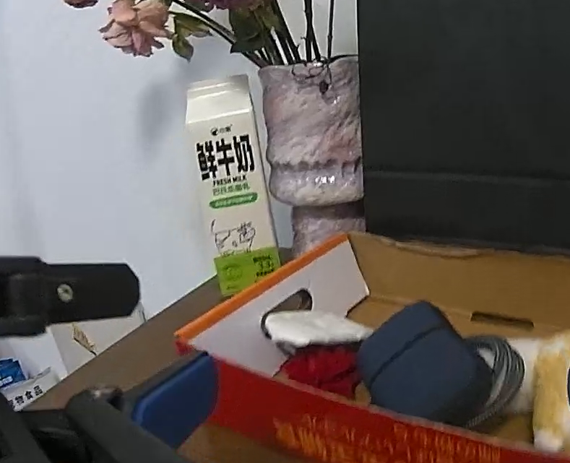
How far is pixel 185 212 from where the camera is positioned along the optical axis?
2.801ft

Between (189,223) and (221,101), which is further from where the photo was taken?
(189,223)

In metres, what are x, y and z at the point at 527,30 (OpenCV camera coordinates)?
(0.195, -0.169, 0.389)

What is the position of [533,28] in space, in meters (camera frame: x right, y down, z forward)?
(0.198, -0.170, 0.386)

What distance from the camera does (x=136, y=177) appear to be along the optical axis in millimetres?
891

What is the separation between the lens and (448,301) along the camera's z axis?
479mm

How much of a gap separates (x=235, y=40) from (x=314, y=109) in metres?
0.120

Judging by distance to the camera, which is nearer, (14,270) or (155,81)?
(14,270)

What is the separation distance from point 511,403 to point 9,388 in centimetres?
142.4

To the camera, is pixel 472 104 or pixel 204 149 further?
pixel 204 149

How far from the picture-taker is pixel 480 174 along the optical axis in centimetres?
45.8

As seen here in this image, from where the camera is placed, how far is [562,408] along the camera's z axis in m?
0.254

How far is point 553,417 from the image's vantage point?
25.5 centimetres

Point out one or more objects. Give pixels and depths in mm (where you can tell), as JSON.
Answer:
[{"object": "milk carton", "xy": [238, 187], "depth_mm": 564}, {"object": "coiled grey cable", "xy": [502, 375]}, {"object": "yellow plush toy", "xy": [558, 373]}, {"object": "black paper bag", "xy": [495, 100], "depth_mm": 428}, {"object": "navy pouch", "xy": [422, 368], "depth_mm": 303}]

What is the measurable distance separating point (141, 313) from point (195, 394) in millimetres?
943

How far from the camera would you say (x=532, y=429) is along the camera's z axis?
0.295 meters

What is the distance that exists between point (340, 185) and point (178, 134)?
14.23 inches

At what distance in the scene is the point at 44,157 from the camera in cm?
104.8
